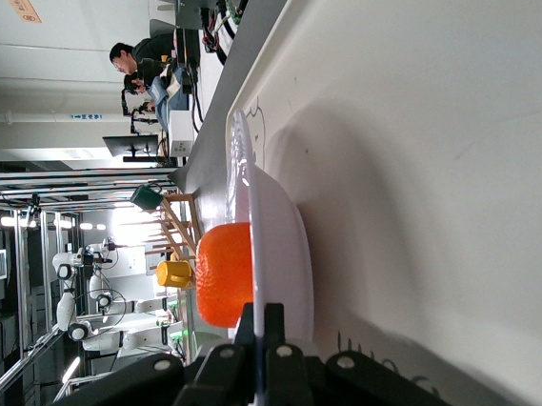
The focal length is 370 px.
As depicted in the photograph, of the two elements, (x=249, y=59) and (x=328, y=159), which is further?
(x=249, y=59)

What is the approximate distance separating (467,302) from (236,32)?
392mm

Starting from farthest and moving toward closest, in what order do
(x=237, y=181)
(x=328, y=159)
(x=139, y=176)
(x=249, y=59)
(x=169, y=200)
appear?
1. (x=139, y=176)
2. (x=169, y=200)
3. (x=249, y=59)
4. (x=237, y=181)
5. (x=328, y=159)

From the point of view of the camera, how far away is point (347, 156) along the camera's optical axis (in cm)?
17.2

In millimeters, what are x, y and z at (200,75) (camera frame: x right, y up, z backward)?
(-163, 296, -857)

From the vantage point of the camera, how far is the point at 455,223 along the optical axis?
0.108 m

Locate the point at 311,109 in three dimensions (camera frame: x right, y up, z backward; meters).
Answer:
(0.023, 0.054, -0.212)

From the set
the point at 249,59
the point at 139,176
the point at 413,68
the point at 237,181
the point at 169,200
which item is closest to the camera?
the point at 413,68

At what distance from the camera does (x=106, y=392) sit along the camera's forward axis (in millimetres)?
102

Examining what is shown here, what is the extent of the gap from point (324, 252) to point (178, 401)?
126mm

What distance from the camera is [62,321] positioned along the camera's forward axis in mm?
2462

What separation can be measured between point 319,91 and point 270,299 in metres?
0.113

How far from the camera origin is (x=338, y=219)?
18.4cm

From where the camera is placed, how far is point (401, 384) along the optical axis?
0.100 metres

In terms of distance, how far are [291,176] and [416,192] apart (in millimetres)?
131

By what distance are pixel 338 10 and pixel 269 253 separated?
4.68 inches

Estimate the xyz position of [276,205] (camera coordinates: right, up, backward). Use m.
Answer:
(0.003, -0.001, -0.180)

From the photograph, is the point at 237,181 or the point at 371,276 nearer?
the point at 371,276

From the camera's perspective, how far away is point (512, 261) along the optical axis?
0.296 ft

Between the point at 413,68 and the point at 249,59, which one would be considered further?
the point at 249,59

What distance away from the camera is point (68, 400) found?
0.100m

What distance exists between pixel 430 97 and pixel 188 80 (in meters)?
1.007

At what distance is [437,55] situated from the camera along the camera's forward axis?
0.112 metres
